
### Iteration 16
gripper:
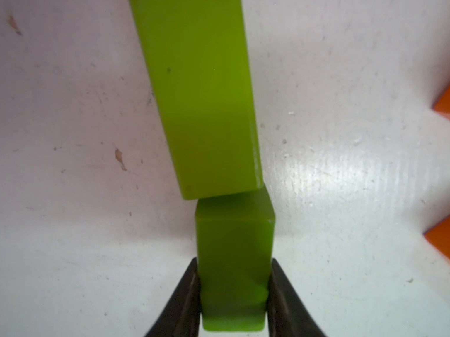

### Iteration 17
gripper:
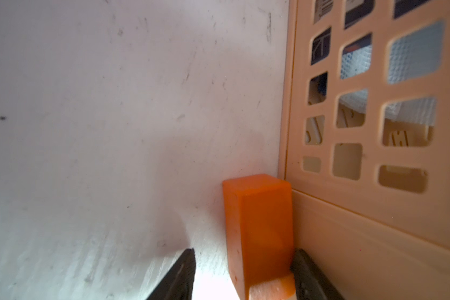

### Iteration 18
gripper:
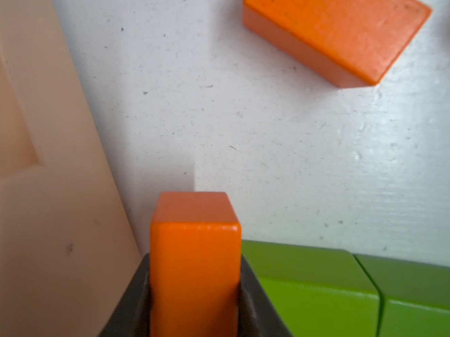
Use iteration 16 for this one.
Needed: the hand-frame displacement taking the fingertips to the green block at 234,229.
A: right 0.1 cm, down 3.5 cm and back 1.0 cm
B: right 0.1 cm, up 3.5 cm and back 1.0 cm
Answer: B
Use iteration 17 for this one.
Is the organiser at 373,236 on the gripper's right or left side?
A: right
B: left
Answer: A
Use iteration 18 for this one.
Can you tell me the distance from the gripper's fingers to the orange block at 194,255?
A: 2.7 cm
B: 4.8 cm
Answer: A
